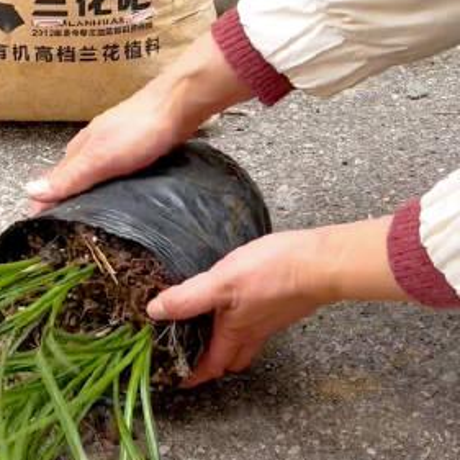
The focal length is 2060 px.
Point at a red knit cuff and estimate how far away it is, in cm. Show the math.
Location: (249, 61)
Edges: (218, 20), (279, 100)
Size in pixels = √((279 - 218)² + (100 - 20)²) = 101 px
Real size ≈ 5.9 cm
Depth = focal length · real size / size in pixels = 2060 · 5.9 / 101 = 120.3 cm
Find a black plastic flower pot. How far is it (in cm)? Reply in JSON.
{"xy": [148, 241], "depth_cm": 114.4}
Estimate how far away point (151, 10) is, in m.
1.426
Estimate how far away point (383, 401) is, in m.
1.206
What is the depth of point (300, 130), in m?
1.484
